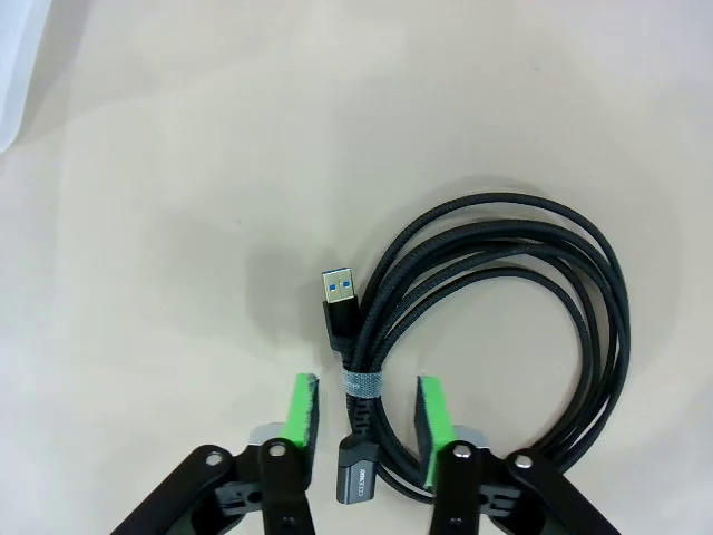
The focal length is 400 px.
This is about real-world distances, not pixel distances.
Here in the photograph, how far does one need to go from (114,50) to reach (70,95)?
3.2 centimetres

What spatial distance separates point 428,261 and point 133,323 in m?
0.144

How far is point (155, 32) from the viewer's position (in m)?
0.147

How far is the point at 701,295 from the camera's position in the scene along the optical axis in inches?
7.02

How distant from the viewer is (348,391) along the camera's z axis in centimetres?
16.8

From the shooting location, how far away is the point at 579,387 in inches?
7.29

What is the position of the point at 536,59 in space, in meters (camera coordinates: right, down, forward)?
(0.081, -0.098, 0.152)

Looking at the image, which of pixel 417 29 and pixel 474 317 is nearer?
pixel 417 29

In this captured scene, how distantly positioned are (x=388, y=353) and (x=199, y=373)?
92 millimetres

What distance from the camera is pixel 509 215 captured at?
0.551 feet

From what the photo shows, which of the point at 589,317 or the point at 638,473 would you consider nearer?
the point at 589,317

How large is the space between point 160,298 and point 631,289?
0.235m

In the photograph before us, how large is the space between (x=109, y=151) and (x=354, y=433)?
0.174 m

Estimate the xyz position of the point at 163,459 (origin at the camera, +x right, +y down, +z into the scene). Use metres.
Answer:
(-0.111, 0.105, 0.196)

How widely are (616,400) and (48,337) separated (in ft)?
1.038

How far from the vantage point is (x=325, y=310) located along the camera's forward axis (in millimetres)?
168

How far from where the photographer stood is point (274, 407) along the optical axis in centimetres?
18.7

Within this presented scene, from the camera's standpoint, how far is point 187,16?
146 millimetres

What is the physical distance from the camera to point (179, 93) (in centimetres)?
15.5

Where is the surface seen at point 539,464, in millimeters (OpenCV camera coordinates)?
(47, 49, 89)
